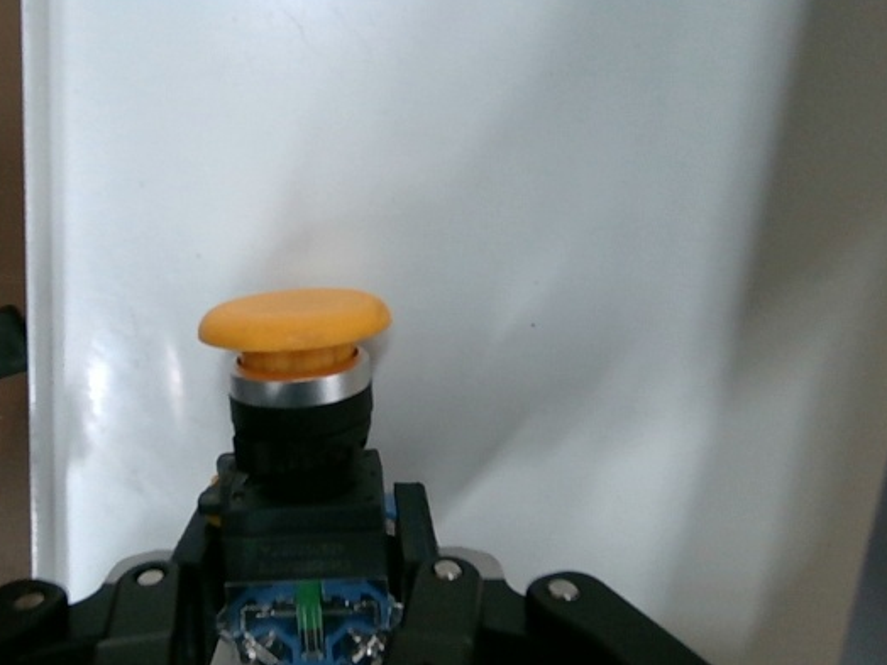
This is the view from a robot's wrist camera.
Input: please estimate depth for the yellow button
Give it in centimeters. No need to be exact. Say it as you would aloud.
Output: Thirteen centimetres.
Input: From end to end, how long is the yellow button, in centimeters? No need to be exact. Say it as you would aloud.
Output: Four centimetres.
